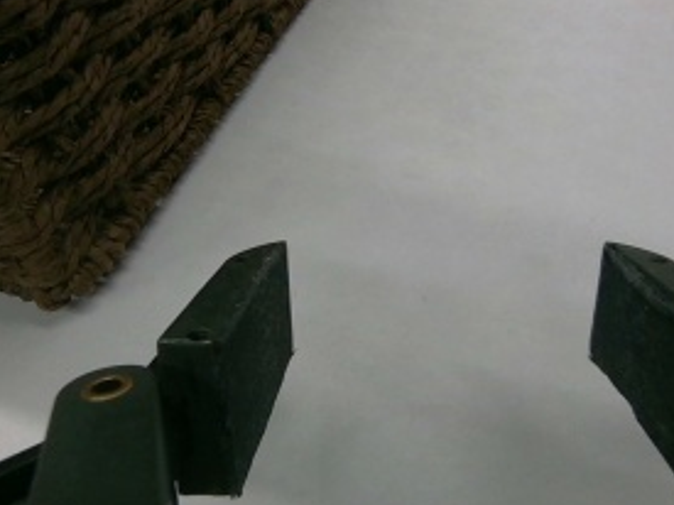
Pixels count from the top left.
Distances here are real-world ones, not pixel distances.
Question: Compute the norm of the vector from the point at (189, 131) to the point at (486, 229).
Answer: 9.6 cm

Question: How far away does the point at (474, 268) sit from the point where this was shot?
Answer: 14.5 cm

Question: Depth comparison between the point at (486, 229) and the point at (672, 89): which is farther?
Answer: The point at (672, 89)

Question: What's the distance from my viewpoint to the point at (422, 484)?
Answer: 11.2 cm

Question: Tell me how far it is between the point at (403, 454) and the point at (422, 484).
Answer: 0.7 cm

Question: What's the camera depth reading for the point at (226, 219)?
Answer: 16.1 cm

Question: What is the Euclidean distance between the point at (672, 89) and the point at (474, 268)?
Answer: 12.3 cm

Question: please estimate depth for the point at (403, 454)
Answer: 11.6 cm

